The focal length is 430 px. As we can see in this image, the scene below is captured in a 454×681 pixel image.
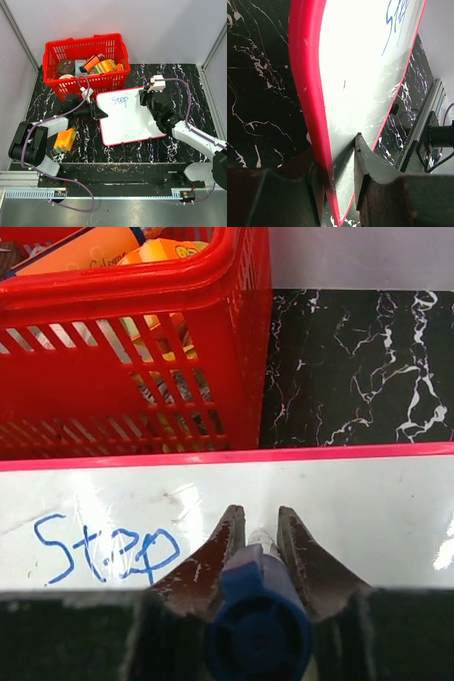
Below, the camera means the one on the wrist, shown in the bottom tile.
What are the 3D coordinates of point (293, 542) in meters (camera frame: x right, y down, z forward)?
(0.017, 0.022, 0.107)

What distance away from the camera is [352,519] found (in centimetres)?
19.8

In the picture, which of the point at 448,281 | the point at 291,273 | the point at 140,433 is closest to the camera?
the point at 140,433

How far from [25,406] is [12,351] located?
74 mm

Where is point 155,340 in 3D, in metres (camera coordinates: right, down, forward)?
(-0.044, -0.070, 0.273)

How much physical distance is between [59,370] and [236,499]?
0.173m

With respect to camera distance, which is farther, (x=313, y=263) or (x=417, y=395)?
(x=313, y=263)

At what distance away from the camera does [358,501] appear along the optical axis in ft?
0.645

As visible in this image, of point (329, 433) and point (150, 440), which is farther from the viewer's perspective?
point (329, 433)

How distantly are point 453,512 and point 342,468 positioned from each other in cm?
5.3

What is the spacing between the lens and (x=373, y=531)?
195 mm

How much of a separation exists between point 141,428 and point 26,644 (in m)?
0.344

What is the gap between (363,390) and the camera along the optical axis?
17.56 inches

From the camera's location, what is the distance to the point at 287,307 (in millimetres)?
546

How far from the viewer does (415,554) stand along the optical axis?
0.190m

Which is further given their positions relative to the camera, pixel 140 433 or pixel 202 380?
pixel 140 433

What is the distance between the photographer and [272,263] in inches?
21.32

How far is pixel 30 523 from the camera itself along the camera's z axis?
0.814ft

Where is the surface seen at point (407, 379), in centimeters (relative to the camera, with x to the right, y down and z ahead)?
(18.9, -7.8, 43.9)

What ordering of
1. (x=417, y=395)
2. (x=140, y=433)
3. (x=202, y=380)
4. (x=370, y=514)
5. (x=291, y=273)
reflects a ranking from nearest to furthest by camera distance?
(x=370, y=514), (x=202, y=380), (x=140, y=433), (x=417, y=395), (x=291, y=273)

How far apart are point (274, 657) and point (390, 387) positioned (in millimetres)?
417

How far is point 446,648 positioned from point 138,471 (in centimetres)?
20.7

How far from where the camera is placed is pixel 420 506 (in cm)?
18.9
